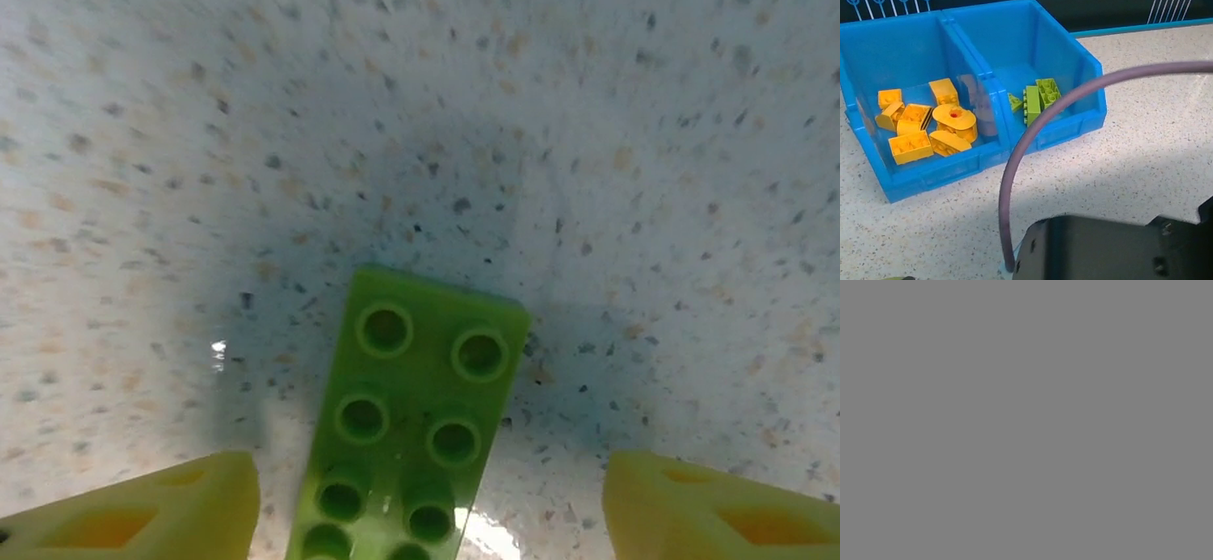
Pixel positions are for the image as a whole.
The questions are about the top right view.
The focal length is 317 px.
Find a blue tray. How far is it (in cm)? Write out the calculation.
Position in the image: (930, 180)
Opposite edges: (848, 117), (1076, 41)
Apparent span = √((1076 − 848)² + (117 − 41)²) = 240 px
Real span ≈ 30.8 cm
Depth = focal length × real span ÷ apparent span = 317 × 30.8 ÷ 240 = 40.7 cm
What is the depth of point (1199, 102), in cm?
59.6
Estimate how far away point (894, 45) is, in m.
0.452
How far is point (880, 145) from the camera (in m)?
0.399
